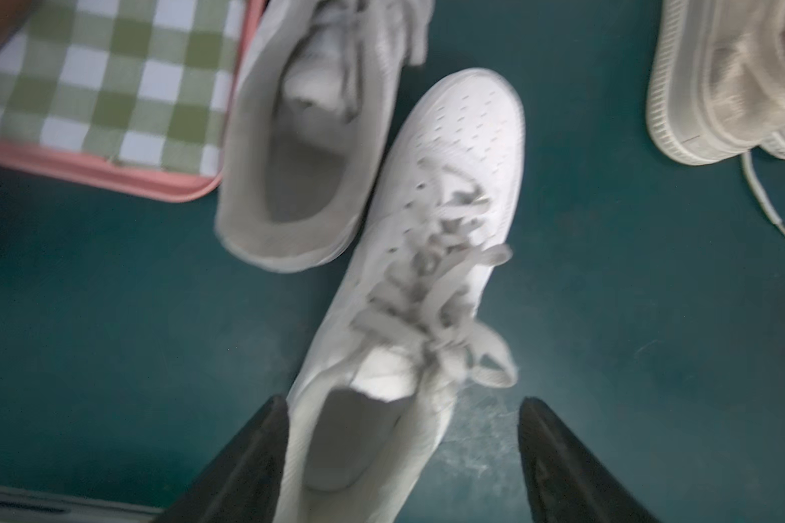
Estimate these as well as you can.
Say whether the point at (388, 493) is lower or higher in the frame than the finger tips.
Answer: The point at (388, 493) is lower in the frame.
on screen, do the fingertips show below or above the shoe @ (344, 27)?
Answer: The fingertips appear below the shoe @ (344, 27) in the picture.
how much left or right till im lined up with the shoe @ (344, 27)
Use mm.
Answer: The lateral move that lines the hand up with the shoe @ (344, 27) is 32 millimetres to the left.
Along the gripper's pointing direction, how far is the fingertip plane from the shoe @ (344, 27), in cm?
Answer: The approach-axis offset between the TCP and the shoe @ (344, 27) is 13.6 centimetres.
